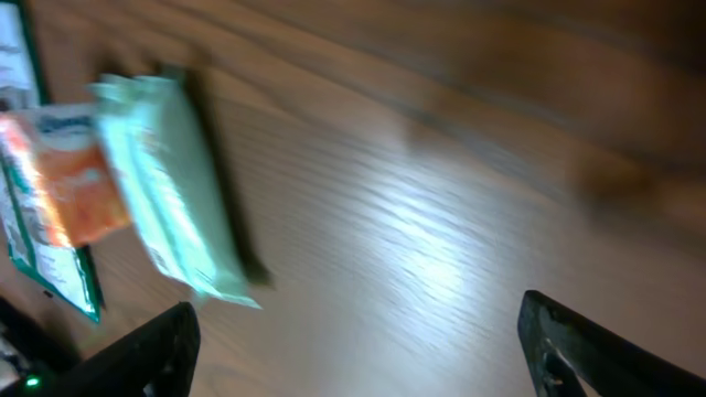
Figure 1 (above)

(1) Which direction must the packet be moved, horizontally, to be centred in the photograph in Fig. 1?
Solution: Right
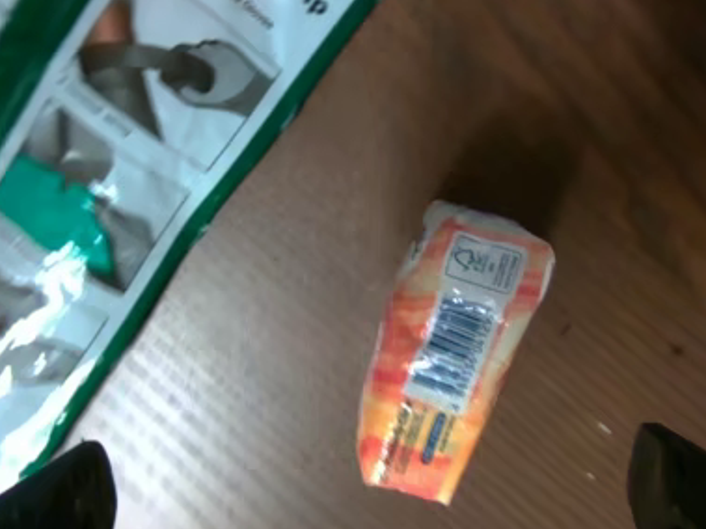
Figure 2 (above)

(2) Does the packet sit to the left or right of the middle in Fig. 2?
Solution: Right
